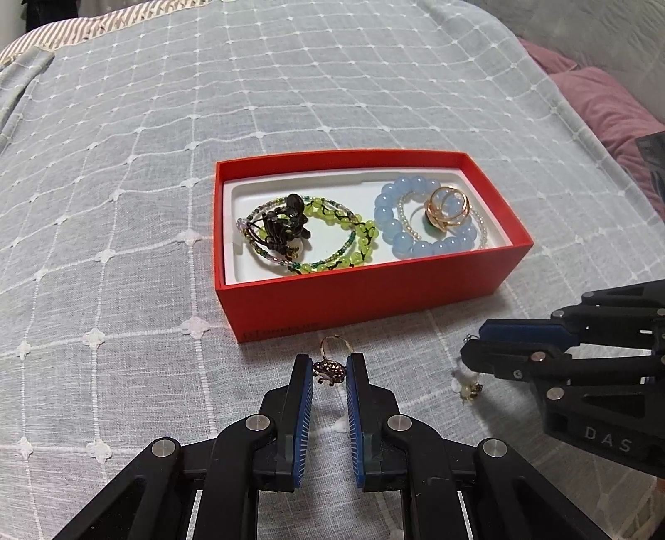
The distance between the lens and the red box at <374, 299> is 15.9 centimeters.
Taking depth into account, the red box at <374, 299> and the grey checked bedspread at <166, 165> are 23.4 centimeters apart.
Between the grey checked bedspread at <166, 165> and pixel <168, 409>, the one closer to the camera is pixel <168, 409>.
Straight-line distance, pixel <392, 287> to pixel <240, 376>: 9.3 centimeters.
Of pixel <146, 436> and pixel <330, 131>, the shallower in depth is pixel <146, 436>.
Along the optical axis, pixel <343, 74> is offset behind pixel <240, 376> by 26.5 centimeters.
